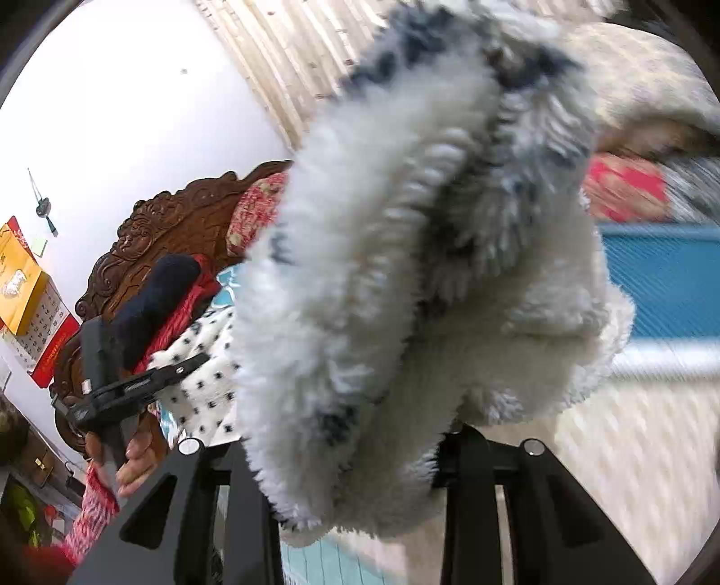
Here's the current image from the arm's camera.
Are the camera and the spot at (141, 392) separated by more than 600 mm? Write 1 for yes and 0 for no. 0
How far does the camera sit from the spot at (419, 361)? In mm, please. 75 mm
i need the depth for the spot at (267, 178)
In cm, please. 102.7 cm
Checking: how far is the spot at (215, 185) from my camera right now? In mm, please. 1008 mm
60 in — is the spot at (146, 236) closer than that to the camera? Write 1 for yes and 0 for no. 1
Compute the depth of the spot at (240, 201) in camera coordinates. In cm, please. 100.9 cm
